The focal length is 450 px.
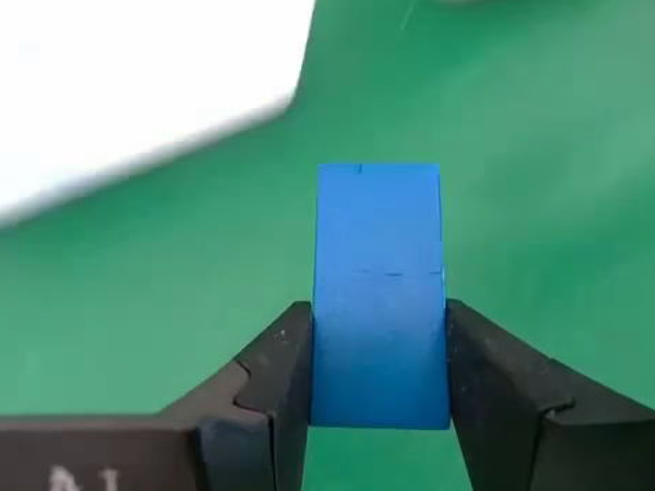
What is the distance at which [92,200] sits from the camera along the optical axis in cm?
21.0

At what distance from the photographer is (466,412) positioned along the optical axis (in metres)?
0.084

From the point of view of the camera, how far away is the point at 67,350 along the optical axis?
0.184 meters

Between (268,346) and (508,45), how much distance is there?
26.4 cm

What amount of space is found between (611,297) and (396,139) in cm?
13.2

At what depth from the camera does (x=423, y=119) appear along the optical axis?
24.4cm

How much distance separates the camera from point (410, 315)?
0.094m

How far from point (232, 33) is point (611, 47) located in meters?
0.244

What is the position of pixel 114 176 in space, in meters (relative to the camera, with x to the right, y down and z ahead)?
(-0.098, -0.031, 0.207)

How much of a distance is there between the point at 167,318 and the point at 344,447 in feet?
0.301

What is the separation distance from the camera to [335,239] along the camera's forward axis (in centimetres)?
9.9

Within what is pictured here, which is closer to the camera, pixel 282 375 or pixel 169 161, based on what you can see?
pixel 282 375

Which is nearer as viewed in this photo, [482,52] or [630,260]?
[630,260]

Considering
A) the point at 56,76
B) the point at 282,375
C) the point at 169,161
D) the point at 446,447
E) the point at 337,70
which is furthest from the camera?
the point at 337,70

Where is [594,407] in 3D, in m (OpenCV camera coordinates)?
(0.035, 0.021, 0.058)

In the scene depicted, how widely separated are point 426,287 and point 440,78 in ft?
0.644

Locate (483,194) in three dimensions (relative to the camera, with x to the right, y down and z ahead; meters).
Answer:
(0.080, -0.026, 0.230)

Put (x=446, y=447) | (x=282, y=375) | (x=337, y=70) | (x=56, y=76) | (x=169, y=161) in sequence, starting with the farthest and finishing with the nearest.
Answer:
(x=337, y=70), (x=169, y=161), (x=446, y=447), (x=56, y=76), (x=282, y=375)

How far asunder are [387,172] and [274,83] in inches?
4.73

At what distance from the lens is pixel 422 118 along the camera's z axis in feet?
0.802

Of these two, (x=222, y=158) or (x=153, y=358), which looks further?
(x=222, y=158)

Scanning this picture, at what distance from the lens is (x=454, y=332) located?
0.090m

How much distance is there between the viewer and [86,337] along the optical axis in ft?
0.613
